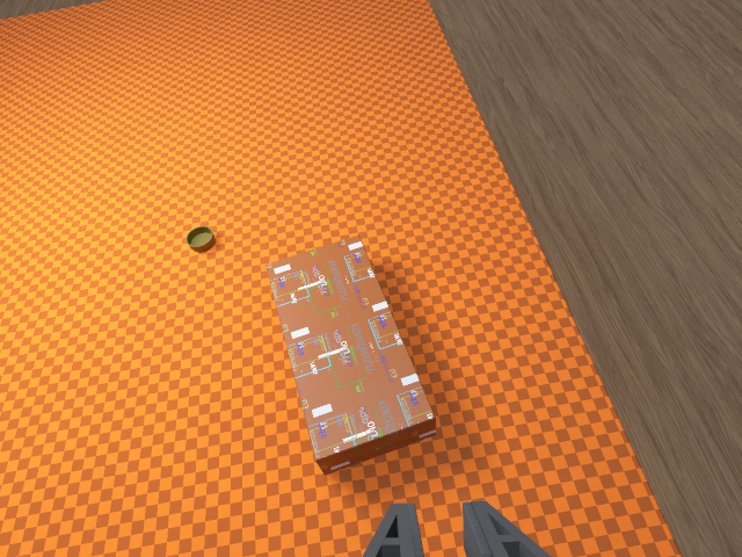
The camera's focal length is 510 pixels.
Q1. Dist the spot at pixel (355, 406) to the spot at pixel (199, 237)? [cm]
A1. 31.4 centimeters

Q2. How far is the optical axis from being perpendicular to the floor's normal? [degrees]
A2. 54 degrees

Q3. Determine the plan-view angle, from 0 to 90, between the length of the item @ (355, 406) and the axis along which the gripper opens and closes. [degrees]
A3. 73 degrees

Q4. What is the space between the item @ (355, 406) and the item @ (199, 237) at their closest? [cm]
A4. 10.5 centimeters

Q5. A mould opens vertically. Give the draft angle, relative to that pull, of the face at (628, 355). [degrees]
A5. 90 degrees

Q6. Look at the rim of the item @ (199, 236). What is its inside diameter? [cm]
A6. 3.0 centimeters

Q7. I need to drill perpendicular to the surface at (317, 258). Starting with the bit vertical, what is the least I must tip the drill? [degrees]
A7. 0 degrees

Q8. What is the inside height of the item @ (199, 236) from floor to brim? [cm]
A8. 1.0 centimeters

